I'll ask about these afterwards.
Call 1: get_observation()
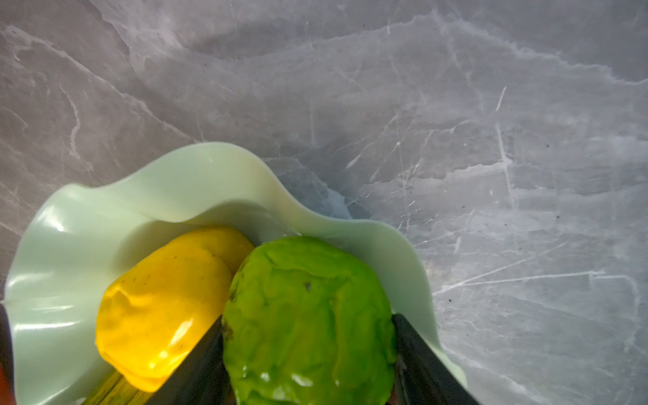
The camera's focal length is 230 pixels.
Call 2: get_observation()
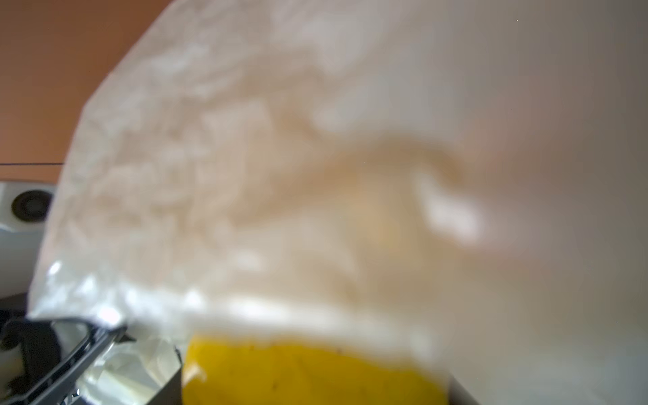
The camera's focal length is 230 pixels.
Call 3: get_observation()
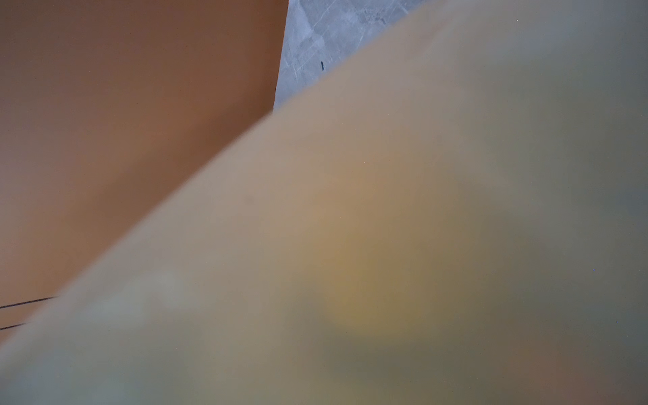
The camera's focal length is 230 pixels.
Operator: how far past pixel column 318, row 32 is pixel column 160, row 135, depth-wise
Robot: 7.3 cm
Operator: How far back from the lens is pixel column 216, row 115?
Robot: 39.8 cm
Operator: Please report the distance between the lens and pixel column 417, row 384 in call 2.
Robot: 6.0 cm
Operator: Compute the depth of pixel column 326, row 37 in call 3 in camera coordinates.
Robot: 27.6 cm
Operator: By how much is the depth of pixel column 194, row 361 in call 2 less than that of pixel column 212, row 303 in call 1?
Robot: 3.5 cm
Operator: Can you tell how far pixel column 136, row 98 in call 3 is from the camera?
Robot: 33.1 cm
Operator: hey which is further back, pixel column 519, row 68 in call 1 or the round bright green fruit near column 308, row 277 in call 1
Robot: pixel column 519, row 68 in call 1
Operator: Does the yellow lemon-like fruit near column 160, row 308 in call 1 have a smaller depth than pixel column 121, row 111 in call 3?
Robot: yes
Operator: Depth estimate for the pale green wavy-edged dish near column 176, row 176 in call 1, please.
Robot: 9.2 cm
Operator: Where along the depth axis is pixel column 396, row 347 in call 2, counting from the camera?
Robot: 7.8 cm
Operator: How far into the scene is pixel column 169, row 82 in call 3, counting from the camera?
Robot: 34.7 cm
